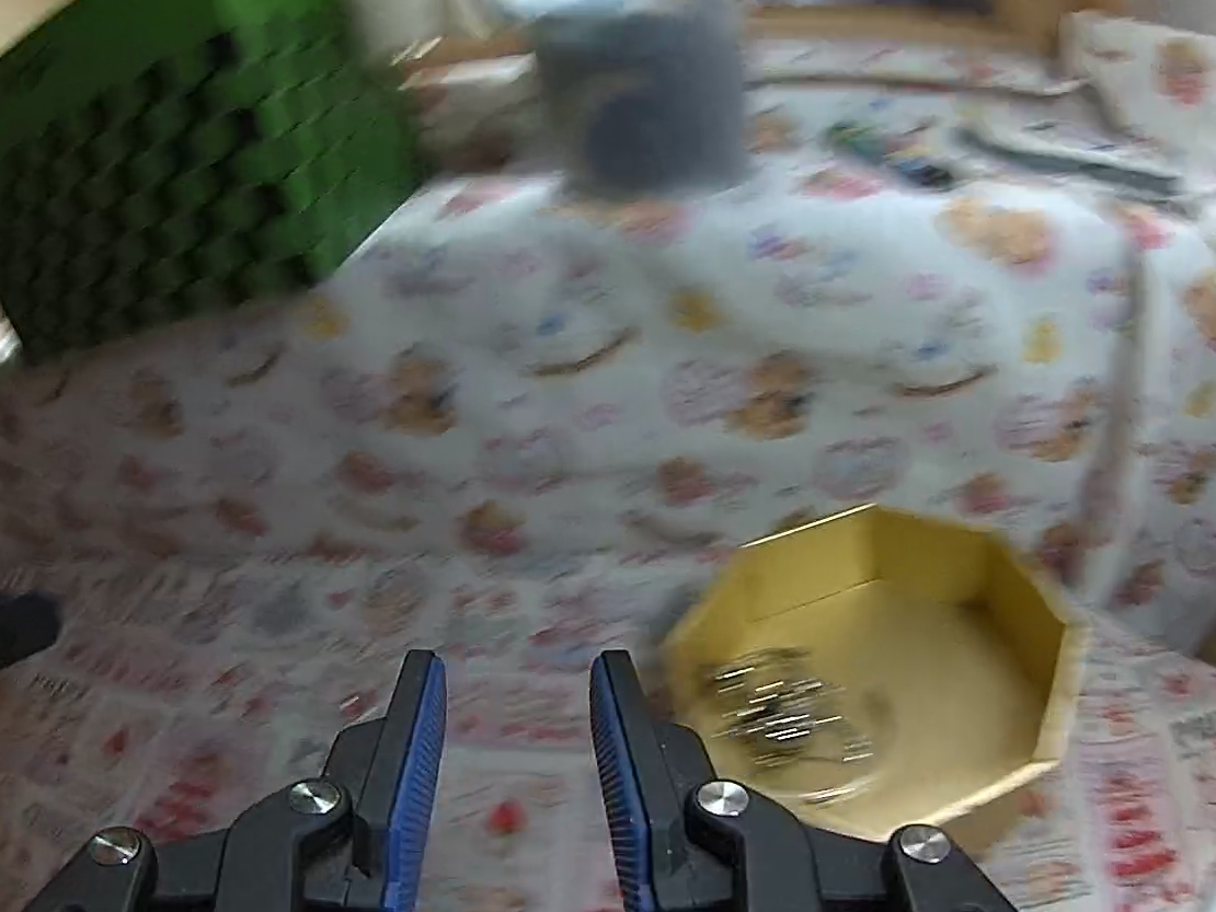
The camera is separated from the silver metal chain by 20.3 cm.
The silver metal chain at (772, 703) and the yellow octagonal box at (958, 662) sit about 6.8 cm from each other.
